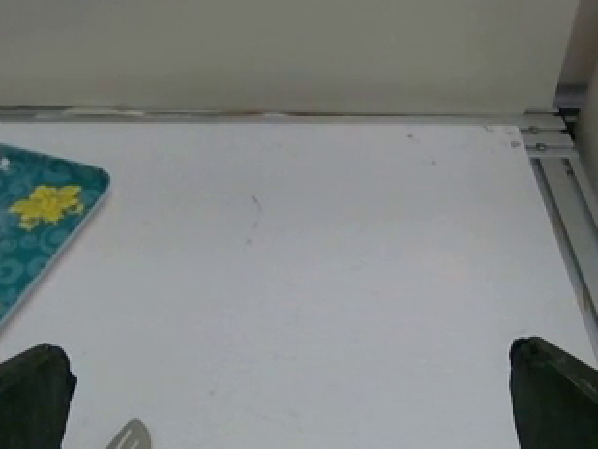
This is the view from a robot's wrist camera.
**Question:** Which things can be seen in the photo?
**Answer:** A white table, a teal item with a yellow flower design, a grey rounded tip, dark gripper fingers, metal rails and a pale wall.

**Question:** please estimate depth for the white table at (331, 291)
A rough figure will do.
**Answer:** About 60cm.

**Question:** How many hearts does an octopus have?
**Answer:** An octopus has three hearts.

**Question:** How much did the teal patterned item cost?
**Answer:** The photo doesn't show its price, so I can't tell.

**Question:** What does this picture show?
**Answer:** It shows a white tabletop seen from a gripper's camera, with a patterned teal item at the left edge, a grey rounded tip at the bottom and a pale wall behind.

